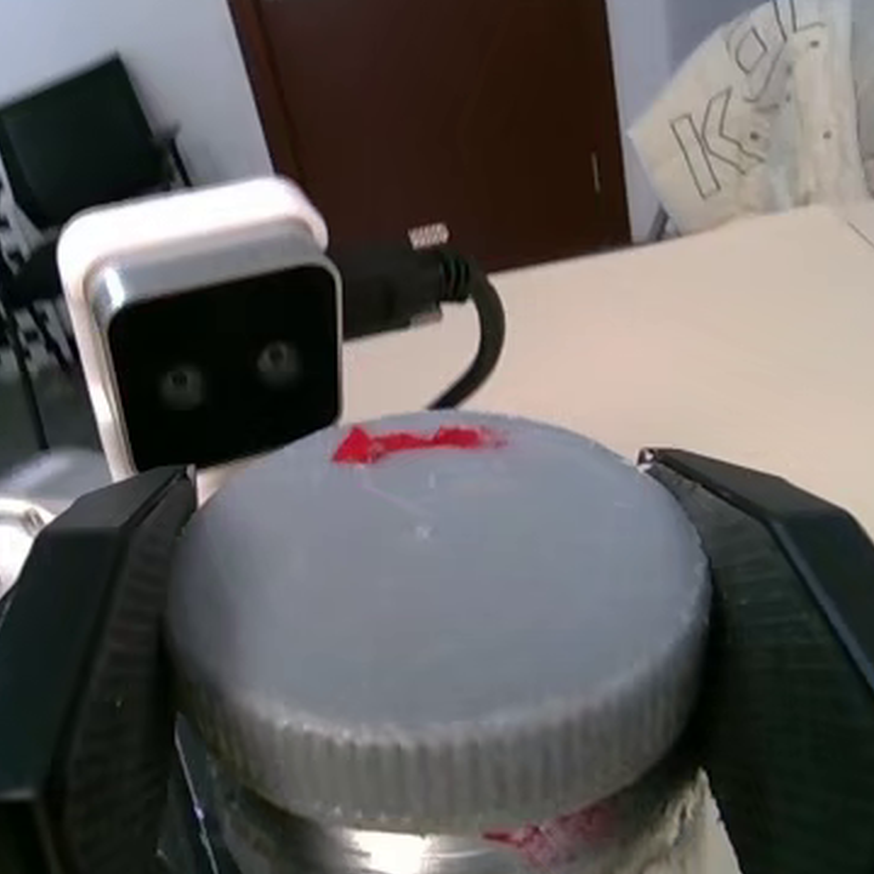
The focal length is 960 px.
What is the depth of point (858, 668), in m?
0.06
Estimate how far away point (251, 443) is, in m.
0.18
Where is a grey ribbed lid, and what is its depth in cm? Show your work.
Pixel: (440, 615)
Endpoints: (171, 623), (705, 623)
Size in the image = 705 - 171 = 534 px
Actual size ≈ 4.5 cm
Depth = focal length · actual size / size in the image = 960 · 4.5 / 534 = 8.1 cm
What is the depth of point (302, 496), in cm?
9.4
